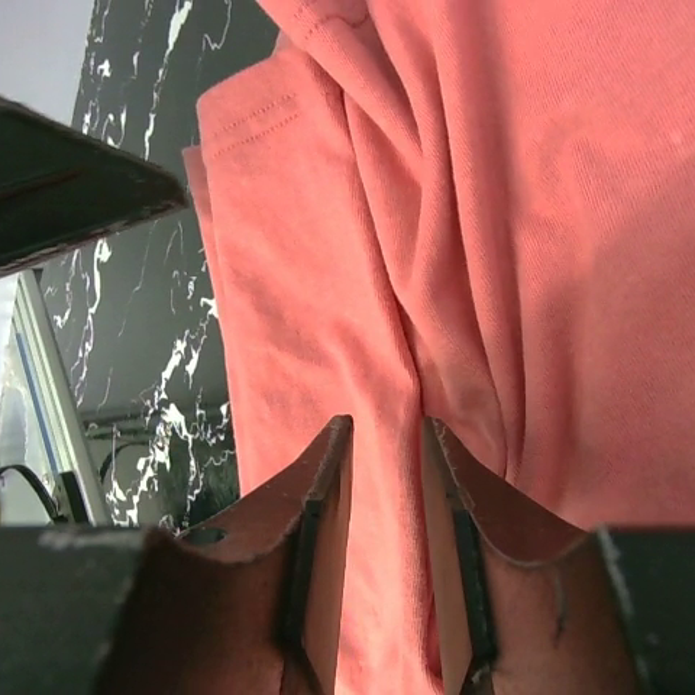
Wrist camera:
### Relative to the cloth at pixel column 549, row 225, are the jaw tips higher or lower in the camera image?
The jaw tips are lower in the camera image.

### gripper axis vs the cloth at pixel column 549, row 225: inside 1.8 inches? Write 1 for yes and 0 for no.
0

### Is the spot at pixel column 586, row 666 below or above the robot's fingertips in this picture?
The spot at pixel column 586, row 666 appears below the robot's fingertips in the picture.

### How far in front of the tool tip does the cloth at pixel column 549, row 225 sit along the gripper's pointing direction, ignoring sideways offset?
That'd be 2.5 centimetres.

